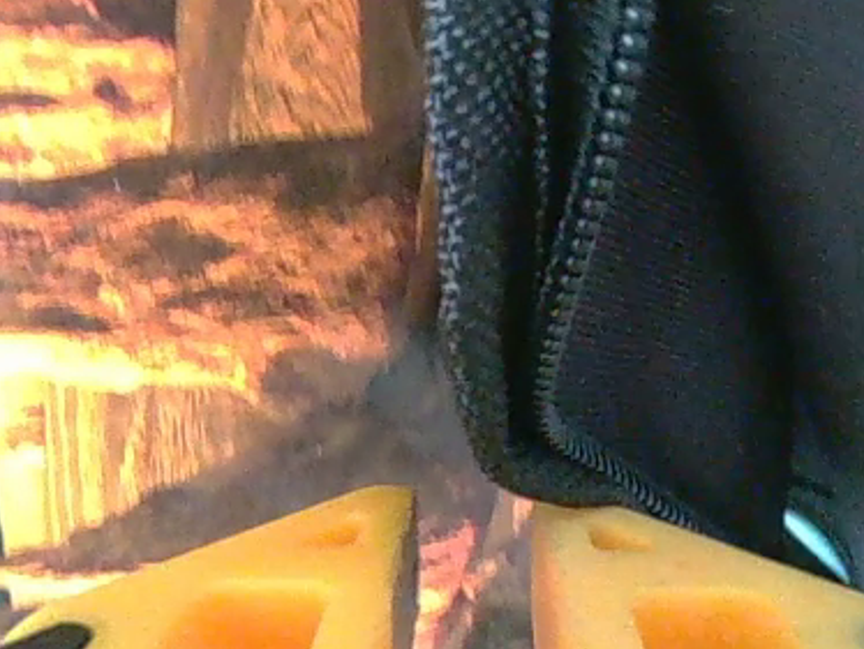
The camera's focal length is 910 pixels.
1. I need to know whether the fabric at (844,234) is less than 3.1 centimeters from the hand's fingertips. Yes or no?
no
2. Report fingertip-to-zipper at (597,165) range. No need to be exact.
5 centimeters
